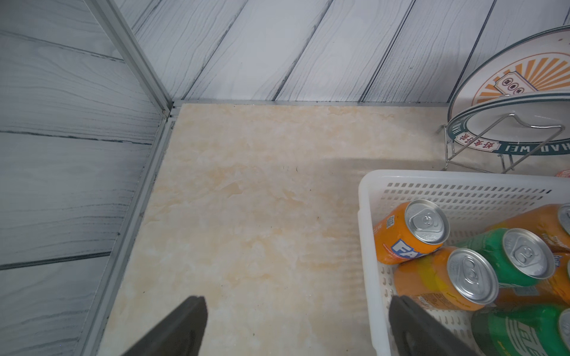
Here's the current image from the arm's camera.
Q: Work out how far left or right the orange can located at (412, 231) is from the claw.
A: 14.3 centimeters to the right
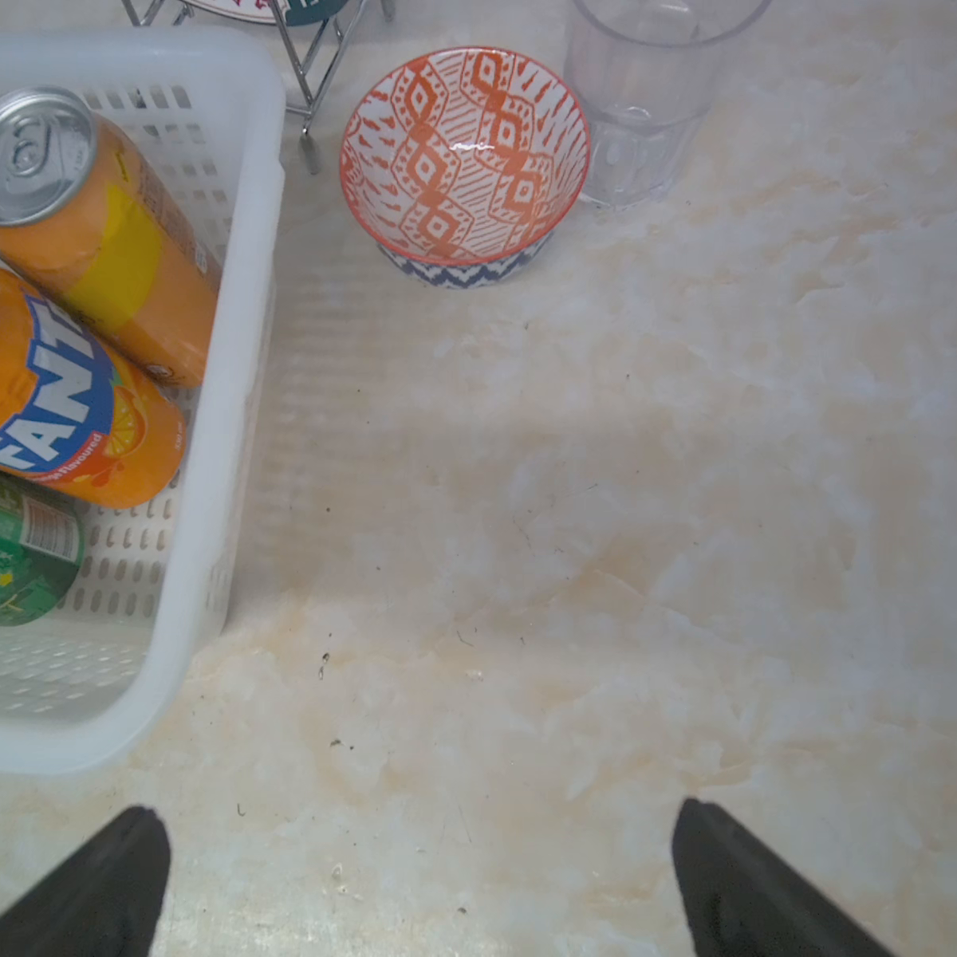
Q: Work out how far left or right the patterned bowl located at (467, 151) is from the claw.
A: 2.1 centimeters to the right
